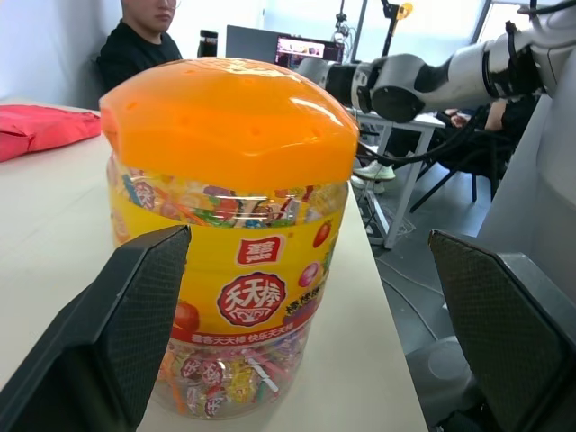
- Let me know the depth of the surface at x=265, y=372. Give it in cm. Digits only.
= 19.6
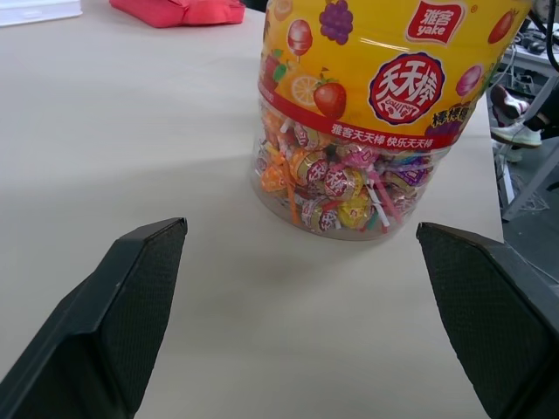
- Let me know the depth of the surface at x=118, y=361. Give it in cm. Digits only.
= 6.1
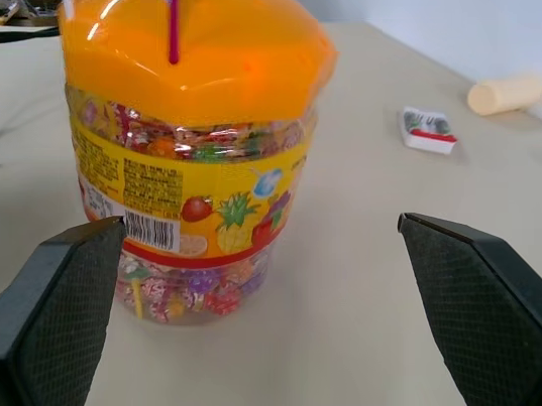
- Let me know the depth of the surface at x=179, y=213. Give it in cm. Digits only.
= 16.6
